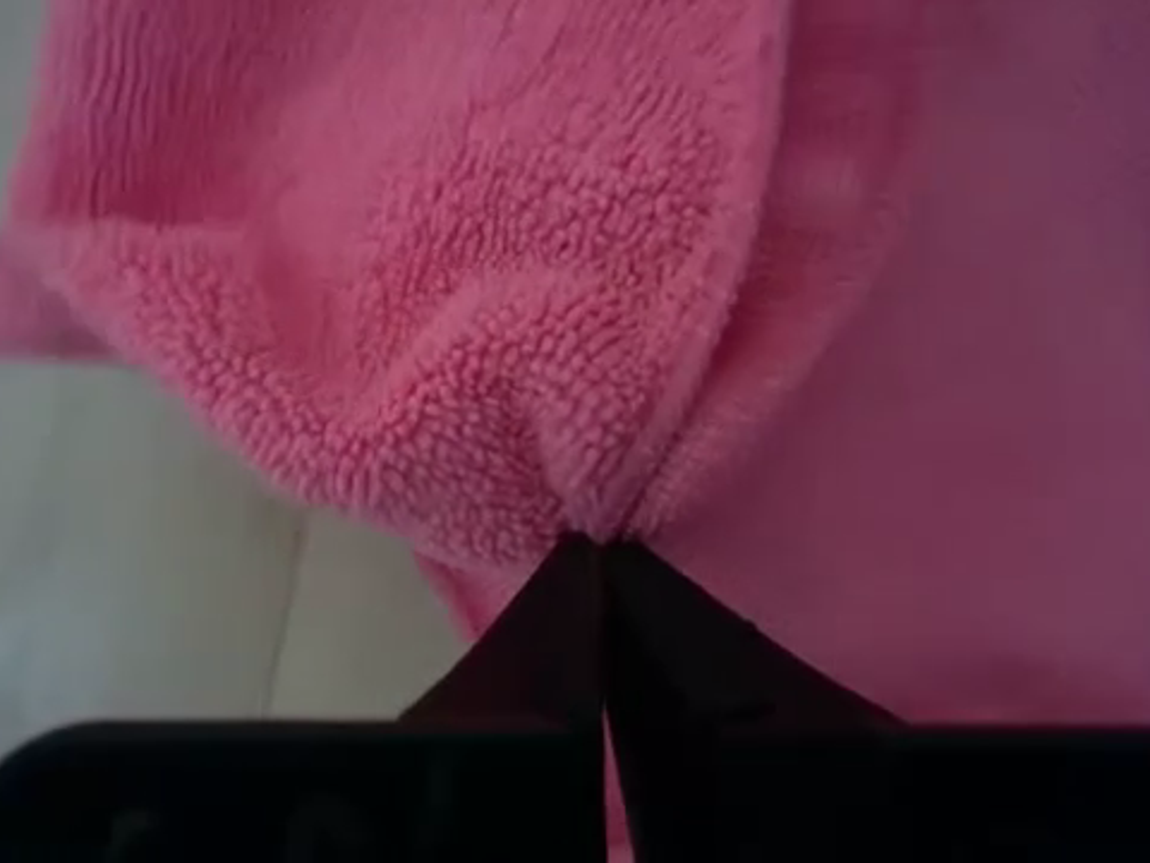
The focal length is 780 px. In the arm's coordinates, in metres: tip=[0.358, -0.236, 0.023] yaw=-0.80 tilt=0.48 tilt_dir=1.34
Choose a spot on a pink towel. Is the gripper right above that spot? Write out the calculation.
Pink towel: at (485, 238)
Spot straight below the gripper: (626, 561)
Error right in the picture ≈ -0.016 m
Error up in the picture ≈ 0.047 m
Picture right, in the arm's axes = (cos(yaw), sin(yaw)) = (cos(-0.80), sin(-0.80)) = (0.697, -0.717)
Picture up, in the arm's axes = (-sin(yaw), cos(yaw)) = (0.717, 0.697)
Move = error right × picture right + error up × picture up = -0.016 × (0.697, -0.717) + 0.047 × (0.717, 0.697) = (0.023, 0.044) m
Goal = tip + move = (0.358, -0.236) + (0.023, 0.044) = (0.381, -0.192) m
Distance to move = √(0.023² + 0.044²) = 0.050 m
Lined up (within 0.02 m)? 0.050 ≥ 0.02, so no
